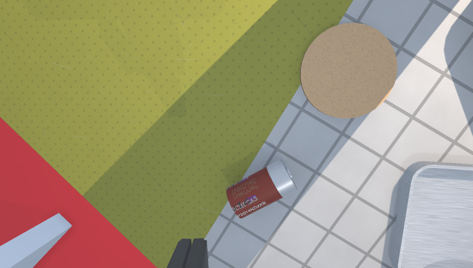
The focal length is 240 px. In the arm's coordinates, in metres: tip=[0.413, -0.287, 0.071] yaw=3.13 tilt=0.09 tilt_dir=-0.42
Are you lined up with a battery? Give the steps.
Battery: pixel (260, 189)
Where the gripper would land: (223, 182)
Offset right in the image ~ 0.039 m
Offset up in the image ~ 0.004 m
Image right, in the arm's axes = (cos(yaw), sin(yaw)) = (cos(3.13), sin(3.13)) = (-1.000, 0.012)
Image up, in the arm's axes = (-sin(yaw), cos(yaw)) = (-0.012, -1.000)
Move = offset right * image right + offset up * image up = 0.039 * (-1.000, 0.012) + 0.004 * (-0.012, -1.000) = (-0.039, -0.004) m
New position = tip + move = (0.413, -0.287) + (-0.039, -0.004) = (0.374, -0.291) m
Distance to move = sqrt((-0.039)**2 + (-0.004)**2) = 0.039 m
Lined up (within 0.02 m)? 0.039 >= 0.02, so no
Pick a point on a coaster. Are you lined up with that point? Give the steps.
Coaster: pixel (348, 70)
Where the gripper would land: (223, 182)
Offset right in the image ~ 0.124 m
Offset up in the image ~ 0.109 m
Image right, in the arm's axes = (cos(yaw), sin(yaw)) = (cos(3.13), sin(3.13)) = (-1.000, 0.012)
Image up, in the arm's axes = (-sin(yaw), cos(yaw)) = (-0.012, -1.000)
Move = offset right * image right + offset up * image up = 0.124 * (-1.000, 0.012) + 0.109 * (-0.012, -1.000) = (-0.125, -0.108) m
New position = tip + move = (0.413, -0.287) + (-0.125, -0.108) = (0.288, -0.395) m
Distance to move = sqrt((-0.125)**2 + (-0.108)**2) = 0.165 m
Lined up (within 0.02 m)? 0.165 >= 0.02, so no
